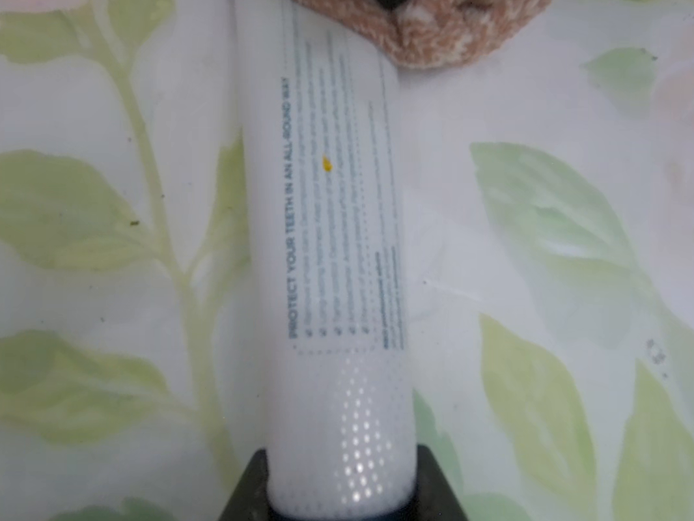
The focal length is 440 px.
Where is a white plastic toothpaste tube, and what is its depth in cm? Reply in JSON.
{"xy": [317, 81], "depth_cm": 10.1}
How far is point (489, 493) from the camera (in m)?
0.10
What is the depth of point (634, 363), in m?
0.11
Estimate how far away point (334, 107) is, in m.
0.10
